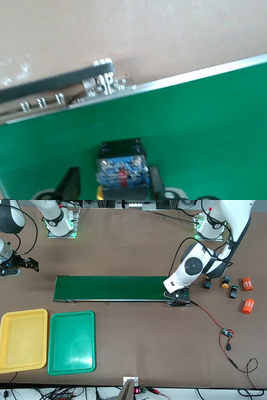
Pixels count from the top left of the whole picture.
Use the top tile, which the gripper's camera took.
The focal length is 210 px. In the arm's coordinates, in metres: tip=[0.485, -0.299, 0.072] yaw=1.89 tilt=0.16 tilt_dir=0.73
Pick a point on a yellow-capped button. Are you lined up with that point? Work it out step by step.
Yellow-capped button: at (100, 194)
Spot straight below the gripper: (114, 177)
Error right in the image ≈ -0.010 m
Error up in the image ≈ -0.004 m
Image right, in the arm's axes = (cos(yaw), sin(yaw)) = (cos(1.89), sin(1.89)) = (-0.314, 0.949)
Image up, in the arm's axes = (-sin(yaw), cos(yaw)) = (-0.949, -0.314)
Move = error right * image right + error up * image up = -0.010 * (-0.314, 0.949) + (-0.004) * (-0.949, -0.314) = (0.007, -0.008) m
Target = tip + move = (0.485, -0.299) + (0.007, -0.008) = (0.492, -0.307) m
Length of the move = sqrt(0.007^2 + (-0.008)^2) = 0.011 m
Lined up (within 0.02 m)? 0.011 < 0.02, so yes
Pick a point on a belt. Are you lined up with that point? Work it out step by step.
Belt: at (210, 140)
Spot straight below the gripper: (114, 177)
Error right in the image ≈ 0.082 m
Error up in the image ≈ 0.024 m
Image right, in the arm's axes = (cos(yaw), sin(yaw)) = (cos(1.89), sin(1.89)) = (-0.314, 0.949)
Image up, in the arm's axes = (-sin(yaw), cos(yaw)) = (-0.949, -0.314)
Move = error right * image right + error up * image up = 0.082 * (-0.314, 0.949) + 0.024 * (-0.949, -0.314) = (-0.049, 0.070) m
Target = tip + move = (0.485, -0.299) + (-0.049, 0.070) = (0.436, -0.229) m
Length of the move = sqrt((-0.049)^2 + 0.070^2) = 0.085 m
Lined up (within 0.02 m)? 0.085 >= 0.02, so no
